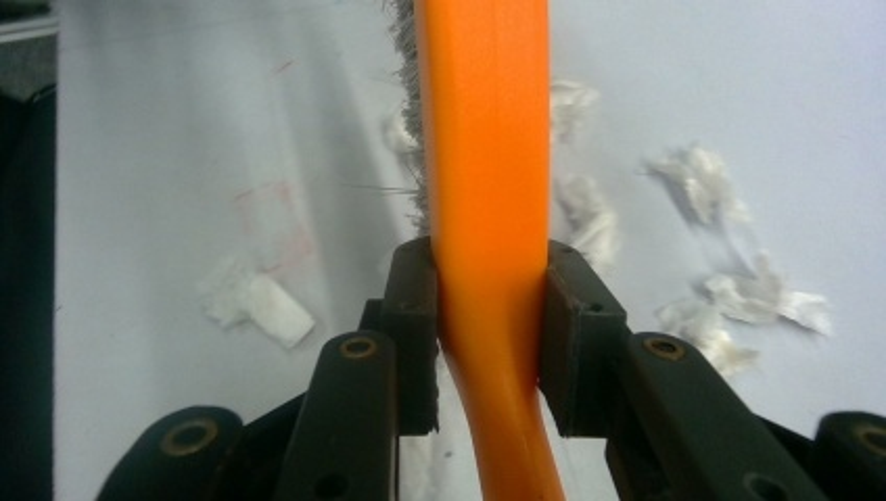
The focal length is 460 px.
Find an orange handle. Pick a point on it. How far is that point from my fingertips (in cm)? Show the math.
Where the fingertips would meet: pixel (478, 276), depth ≈ 11.2 cm
Orange handle: pixel (481, 38), depth ≈ 7.9 cm
Forward = object depth − fingertip depth = 7.9 − 11.2 = -3.3 cm
Right of the fingertips ≈ -0.2 cm
Down from the fingertips ≈ -4.3 cm
Straight-line distance = √(forward² + right² + down²) = √((-3.3)² + (-0.2)² + (-4.3)²) = 5.4 cm
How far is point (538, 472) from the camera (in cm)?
9.3
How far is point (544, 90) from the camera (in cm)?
8.2
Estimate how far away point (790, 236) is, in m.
0.228
